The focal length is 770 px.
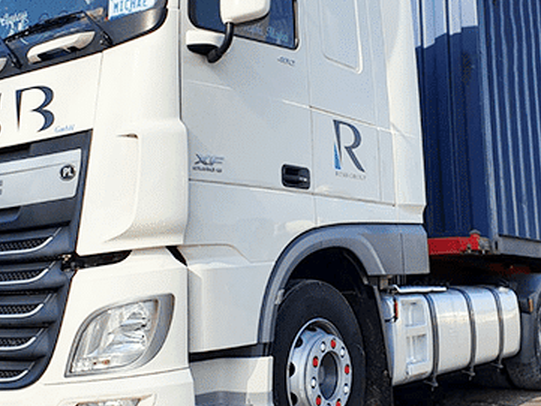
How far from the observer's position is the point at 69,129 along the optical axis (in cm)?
333

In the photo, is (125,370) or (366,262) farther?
(366,262)

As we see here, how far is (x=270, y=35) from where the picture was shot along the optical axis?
3.92 m

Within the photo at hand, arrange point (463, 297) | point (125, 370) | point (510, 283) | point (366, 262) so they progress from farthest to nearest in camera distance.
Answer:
point (510, 283)
point (463, 297)
point (366, 262)
point (125, 370)

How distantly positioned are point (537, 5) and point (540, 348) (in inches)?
128

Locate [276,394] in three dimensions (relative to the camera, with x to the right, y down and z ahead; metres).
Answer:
(0.03, 0.92, 3.66)

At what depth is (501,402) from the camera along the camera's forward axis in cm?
627

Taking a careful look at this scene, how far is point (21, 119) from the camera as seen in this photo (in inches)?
136

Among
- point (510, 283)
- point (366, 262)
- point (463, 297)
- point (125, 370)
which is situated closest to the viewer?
point (125, 370)

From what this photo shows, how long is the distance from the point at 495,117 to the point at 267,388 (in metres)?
3.71

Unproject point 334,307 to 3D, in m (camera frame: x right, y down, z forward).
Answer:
(0.35, 0.57, 4.15)

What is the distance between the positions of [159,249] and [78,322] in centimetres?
45

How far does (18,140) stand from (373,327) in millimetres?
2288

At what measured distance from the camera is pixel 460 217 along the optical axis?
6.08m

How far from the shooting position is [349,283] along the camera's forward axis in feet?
14.8

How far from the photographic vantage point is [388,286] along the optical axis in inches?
187

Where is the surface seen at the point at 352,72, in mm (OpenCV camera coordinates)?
(476, -752, 4479)

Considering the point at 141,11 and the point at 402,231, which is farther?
the point at 402,231

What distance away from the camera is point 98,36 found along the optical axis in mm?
3374

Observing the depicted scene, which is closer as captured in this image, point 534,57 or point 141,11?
point 141,11

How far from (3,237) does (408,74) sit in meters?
2.75

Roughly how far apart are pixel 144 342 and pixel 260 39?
5.33 ft

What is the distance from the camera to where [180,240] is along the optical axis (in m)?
3.22
